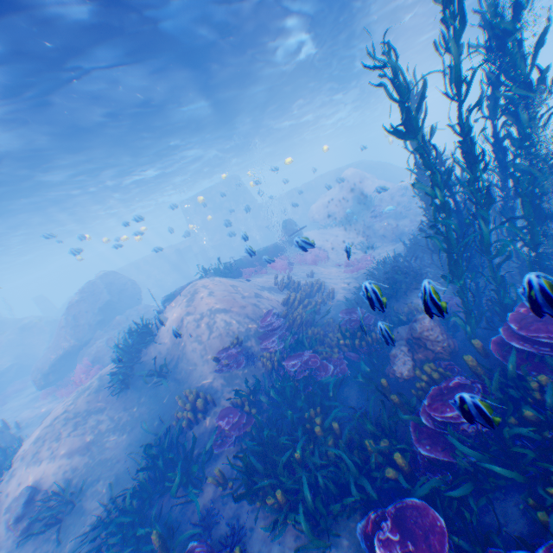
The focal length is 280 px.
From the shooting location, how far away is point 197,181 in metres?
39.0

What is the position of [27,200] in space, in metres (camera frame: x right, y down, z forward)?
(-18.23, -5.53, 20.22)

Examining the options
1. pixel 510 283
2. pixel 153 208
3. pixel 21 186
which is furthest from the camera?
pixel 153 208

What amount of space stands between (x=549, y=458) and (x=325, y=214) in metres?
25.7

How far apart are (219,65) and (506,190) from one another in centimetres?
1323

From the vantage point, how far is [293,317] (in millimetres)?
11305

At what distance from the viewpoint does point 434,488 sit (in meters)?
4.47

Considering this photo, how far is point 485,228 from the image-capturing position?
611cm

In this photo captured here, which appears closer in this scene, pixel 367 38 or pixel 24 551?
pixel 24 551

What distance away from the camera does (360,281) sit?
50.1 feet

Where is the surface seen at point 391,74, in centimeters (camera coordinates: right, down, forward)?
(235, -411, 564)

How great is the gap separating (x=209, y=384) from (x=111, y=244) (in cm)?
8213

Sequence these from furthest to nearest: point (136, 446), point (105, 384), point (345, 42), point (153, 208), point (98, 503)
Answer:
point (153, 208), point (345, 42), point (105, 384), point (136, 446), point (98, 503)

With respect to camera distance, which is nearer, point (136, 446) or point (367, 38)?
point (136, 446)

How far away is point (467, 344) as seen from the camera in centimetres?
739

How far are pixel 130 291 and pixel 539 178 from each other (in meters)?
26.6

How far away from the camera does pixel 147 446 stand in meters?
7.77

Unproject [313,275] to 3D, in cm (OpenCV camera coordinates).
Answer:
(215, -8, 1622)

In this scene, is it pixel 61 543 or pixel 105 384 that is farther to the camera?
pixel 105 384

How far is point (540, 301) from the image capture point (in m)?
3.13

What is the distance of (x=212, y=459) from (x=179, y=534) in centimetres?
169

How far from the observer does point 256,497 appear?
619 cm

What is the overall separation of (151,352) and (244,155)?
30.4 metres
